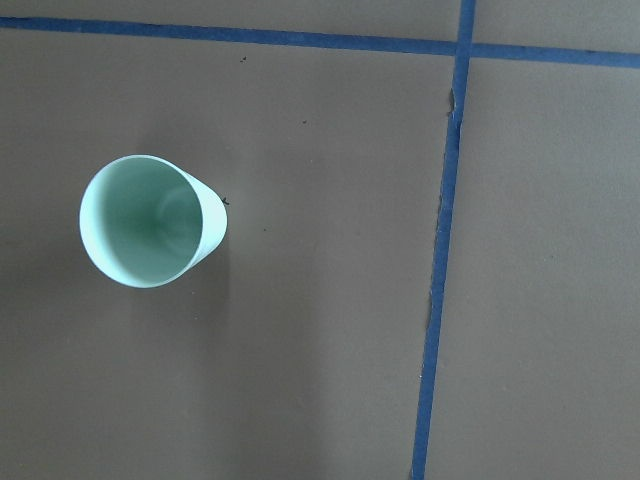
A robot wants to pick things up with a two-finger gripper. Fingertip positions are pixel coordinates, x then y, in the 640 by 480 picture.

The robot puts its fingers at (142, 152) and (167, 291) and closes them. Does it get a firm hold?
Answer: Yes

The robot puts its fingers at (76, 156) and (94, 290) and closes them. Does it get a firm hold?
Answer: No

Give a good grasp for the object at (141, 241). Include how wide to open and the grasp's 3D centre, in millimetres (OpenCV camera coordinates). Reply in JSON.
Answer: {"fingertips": [[153, 150], [163, 290]], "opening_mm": 90, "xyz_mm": [-104, -11, 295]}

